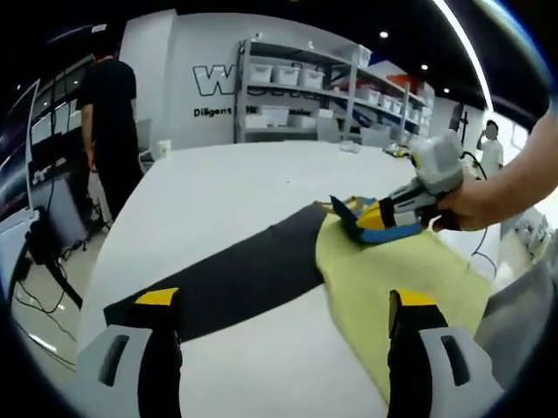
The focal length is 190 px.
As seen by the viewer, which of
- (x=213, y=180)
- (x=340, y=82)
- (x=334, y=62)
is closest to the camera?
(x=213, y=180)

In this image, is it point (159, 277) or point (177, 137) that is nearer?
point (159, 277)

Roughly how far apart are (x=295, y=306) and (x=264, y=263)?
0.281 ft

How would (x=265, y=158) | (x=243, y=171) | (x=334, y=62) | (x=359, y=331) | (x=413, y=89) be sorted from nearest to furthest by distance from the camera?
1. (x=359, y=331)
2. (x=243, y=171)
3. (x=265, y=158)
4. (x=334, y=62)
5. (x=413, y=89)

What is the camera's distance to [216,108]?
2.20m

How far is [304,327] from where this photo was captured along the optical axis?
18.5 cm

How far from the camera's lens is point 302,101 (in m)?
2.60

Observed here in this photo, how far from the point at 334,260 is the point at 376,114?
4.13 meters

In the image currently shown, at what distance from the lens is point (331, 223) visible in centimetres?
36.6

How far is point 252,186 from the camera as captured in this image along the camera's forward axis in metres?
0.50

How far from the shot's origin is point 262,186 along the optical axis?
505 mm

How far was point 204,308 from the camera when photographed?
0.20 metres

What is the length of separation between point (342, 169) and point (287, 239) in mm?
490

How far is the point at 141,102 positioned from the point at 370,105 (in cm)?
326.1

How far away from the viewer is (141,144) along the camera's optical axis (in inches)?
61.15

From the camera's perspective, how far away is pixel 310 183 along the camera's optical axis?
1.785ft

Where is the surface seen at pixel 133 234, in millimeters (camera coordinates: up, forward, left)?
(-51, 293, 299)

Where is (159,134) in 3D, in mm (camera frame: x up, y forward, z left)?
(929, 1855, 1505)

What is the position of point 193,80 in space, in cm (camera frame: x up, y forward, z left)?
(171.1, 185.4, 114.7)

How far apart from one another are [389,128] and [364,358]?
3.84m

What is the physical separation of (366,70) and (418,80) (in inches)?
124.77

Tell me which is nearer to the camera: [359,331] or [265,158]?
[359,331]
